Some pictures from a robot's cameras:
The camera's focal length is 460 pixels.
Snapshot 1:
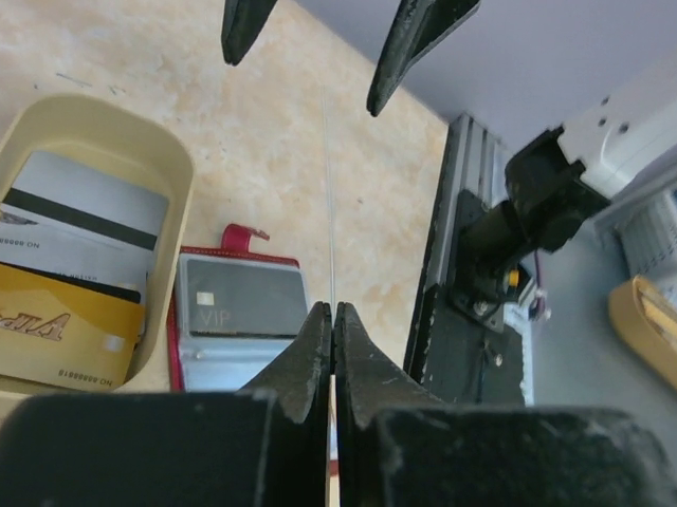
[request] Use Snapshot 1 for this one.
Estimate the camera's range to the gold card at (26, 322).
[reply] 8.8 in
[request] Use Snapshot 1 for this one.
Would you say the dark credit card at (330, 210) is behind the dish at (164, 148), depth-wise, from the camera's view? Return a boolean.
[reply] True
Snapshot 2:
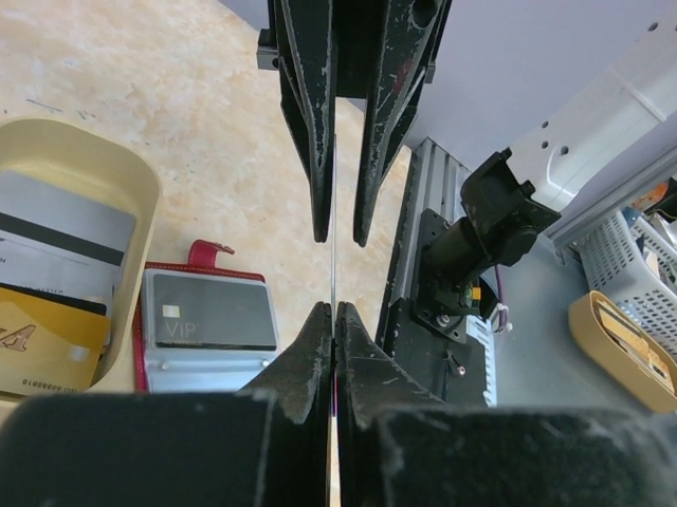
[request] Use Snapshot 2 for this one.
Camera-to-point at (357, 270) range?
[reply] 17.9 in
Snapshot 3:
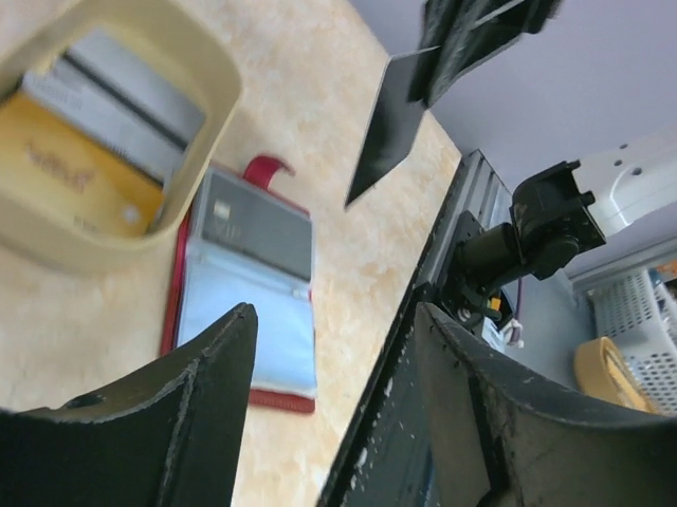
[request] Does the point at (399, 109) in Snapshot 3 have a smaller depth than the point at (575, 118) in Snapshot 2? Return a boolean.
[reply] True
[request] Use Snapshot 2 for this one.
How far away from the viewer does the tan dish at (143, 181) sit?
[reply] 12.7 in
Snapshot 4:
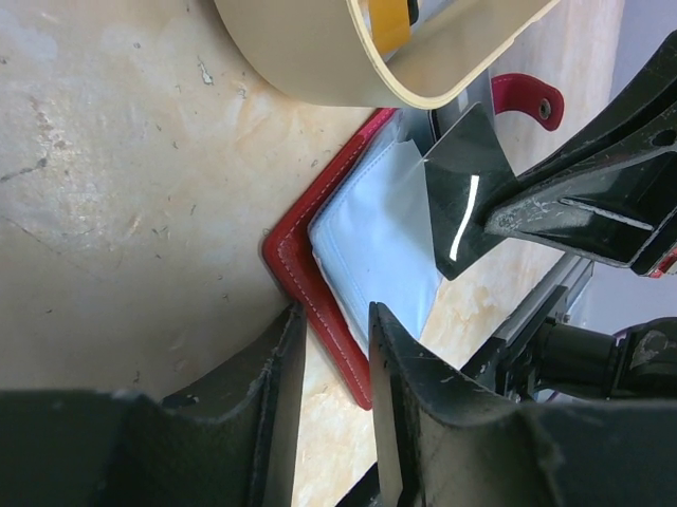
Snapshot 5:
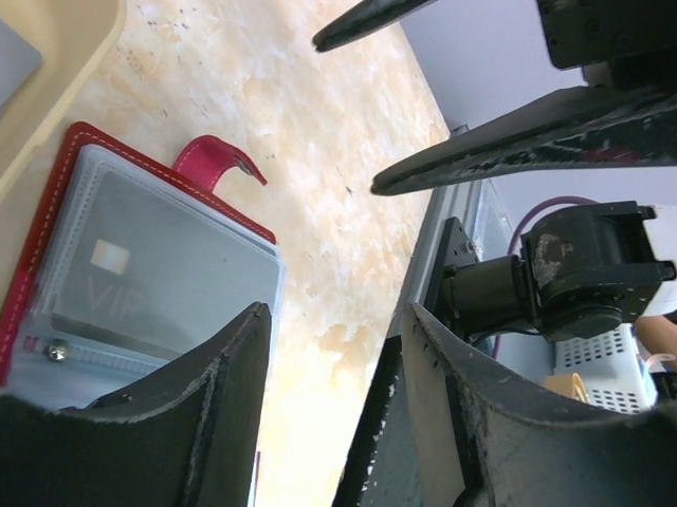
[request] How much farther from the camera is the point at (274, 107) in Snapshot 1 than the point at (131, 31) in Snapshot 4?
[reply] 14.3 in
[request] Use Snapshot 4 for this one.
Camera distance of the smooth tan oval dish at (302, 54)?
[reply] 3.9 in
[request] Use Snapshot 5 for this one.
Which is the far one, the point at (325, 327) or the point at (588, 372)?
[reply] The point at (588, 372)
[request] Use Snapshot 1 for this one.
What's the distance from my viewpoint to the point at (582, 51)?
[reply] 25.0 in
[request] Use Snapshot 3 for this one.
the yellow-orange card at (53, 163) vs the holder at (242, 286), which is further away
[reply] The holder
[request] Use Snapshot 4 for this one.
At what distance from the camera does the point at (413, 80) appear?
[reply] 5.0 in
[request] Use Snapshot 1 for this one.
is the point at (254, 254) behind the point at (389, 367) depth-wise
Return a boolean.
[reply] True
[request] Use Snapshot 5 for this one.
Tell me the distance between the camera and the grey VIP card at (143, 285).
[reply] 6.0 in
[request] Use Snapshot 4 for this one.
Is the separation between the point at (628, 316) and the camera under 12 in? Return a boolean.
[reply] False
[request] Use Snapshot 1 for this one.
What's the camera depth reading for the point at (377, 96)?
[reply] 5.9 in
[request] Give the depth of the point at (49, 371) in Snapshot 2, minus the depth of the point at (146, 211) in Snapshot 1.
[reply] -2.7 in
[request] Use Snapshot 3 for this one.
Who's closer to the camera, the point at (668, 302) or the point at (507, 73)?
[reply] The point at (507, 73)
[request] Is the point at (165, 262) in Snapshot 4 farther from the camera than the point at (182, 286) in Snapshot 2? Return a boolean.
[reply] False
